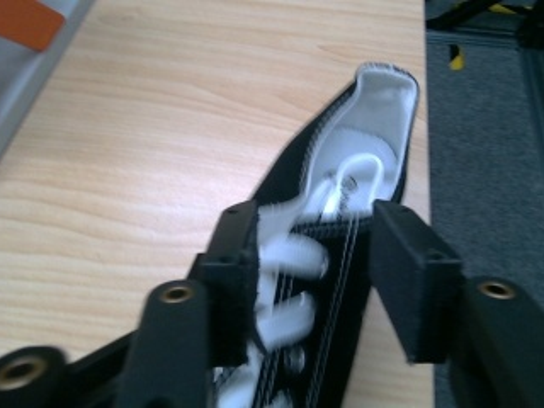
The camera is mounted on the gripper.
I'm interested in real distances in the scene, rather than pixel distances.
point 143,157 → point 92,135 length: 4.0 cm
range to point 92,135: 24.4 cm
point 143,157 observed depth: 23.5 cm
